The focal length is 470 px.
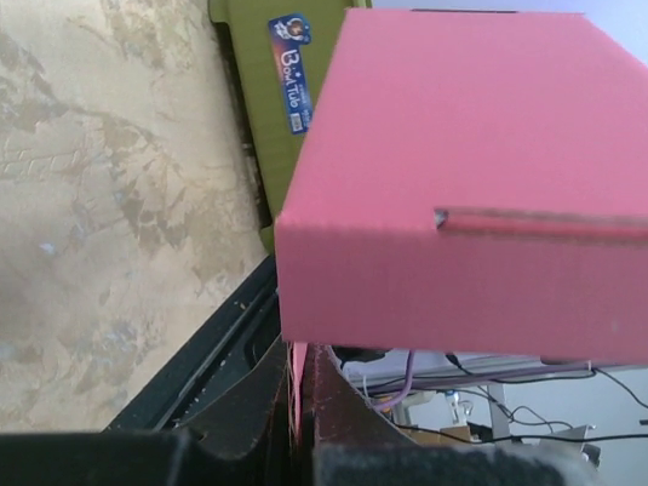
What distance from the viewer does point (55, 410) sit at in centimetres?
24.0

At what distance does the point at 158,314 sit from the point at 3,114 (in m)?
0.16

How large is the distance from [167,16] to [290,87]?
0.14 metres

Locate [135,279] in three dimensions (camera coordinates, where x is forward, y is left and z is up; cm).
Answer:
(32.3, 12.9, -2.5)

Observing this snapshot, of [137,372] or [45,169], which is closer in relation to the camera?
[45,169]

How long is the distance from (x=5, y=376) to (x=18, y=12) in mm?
195

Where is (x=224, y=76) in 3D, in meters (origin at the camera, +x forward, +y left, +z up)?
(0.544, 0.113, 0.188)

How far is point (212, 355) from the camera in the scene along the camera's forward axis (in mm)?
411

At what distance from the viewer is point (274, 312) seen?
1.825 feet

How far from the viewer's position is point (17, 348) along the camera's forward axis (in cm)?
22.5

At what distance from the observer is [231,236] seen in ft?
1.62

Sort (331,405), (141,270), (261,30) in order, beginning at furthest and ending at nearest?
(261,30), (141,270), (331,405)

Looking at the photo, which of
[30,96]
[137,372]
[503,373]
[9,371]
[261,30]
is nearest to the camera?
[9,371]

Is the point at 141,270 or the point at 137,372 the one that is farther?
the point at 141,270

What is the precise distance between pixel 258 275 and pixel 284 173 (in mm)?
121

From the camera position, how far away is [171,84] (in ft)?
1.38

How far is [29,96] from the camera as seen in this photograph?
261mm

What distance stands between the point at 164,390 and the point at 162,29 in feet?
1.01

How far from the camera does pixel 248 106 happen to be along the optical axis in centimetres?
54.0

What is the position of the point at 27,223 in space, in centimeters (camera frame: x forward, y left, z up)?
(24.4, 15.3, 1.0)

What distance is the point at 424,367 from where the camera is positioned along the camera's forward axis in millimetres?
831

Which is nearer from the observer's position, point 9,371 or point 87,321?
point 9,371

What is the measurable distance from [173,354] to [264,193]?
303 mm
